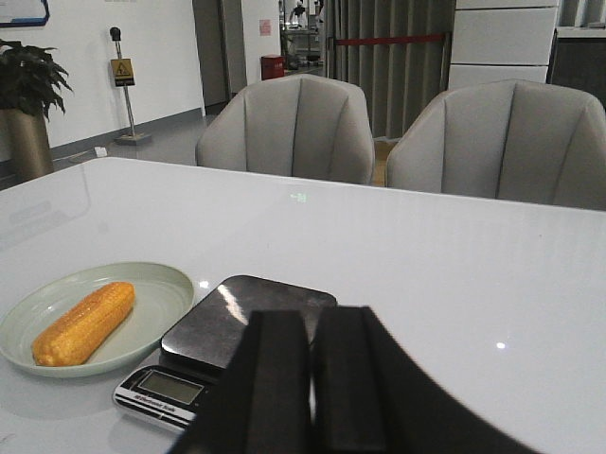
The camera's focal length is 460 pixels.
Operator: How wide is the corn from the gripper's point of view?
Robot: 4.6 centimeters
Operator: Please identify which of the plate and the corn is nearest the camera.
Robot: the corn
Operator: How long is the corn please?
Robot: 12.0 centimeters
